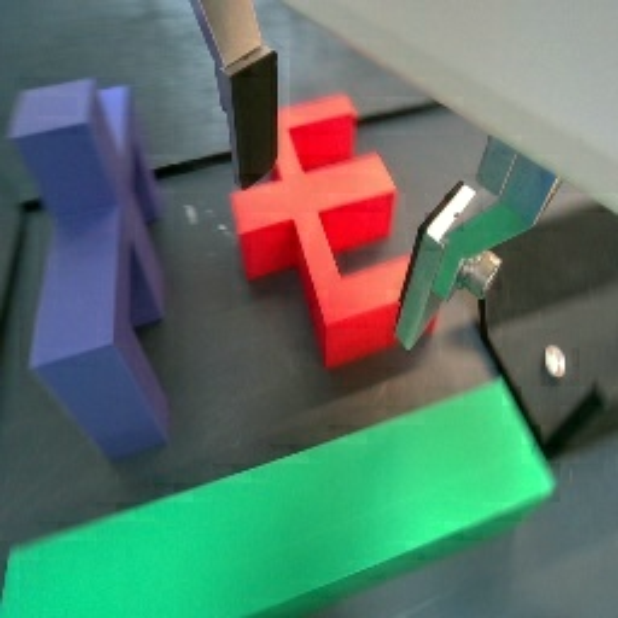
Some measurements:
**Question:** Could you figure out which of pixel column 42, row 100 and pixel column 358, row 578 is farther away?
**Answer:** Pixel column 42, row 100.

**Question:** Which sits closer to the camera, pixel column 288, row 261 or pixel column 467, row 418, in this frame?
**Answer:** Pixel column 467, row 418.

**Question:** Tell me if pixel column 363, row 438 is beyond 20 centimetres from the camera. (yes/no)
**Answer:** No.

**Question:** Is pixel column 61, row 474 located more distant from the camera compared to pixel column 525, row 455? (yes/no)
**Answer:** Yes.

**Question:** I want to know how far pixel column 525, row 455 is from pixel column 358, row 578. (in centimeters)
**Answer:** Around 7.4 centimetres.

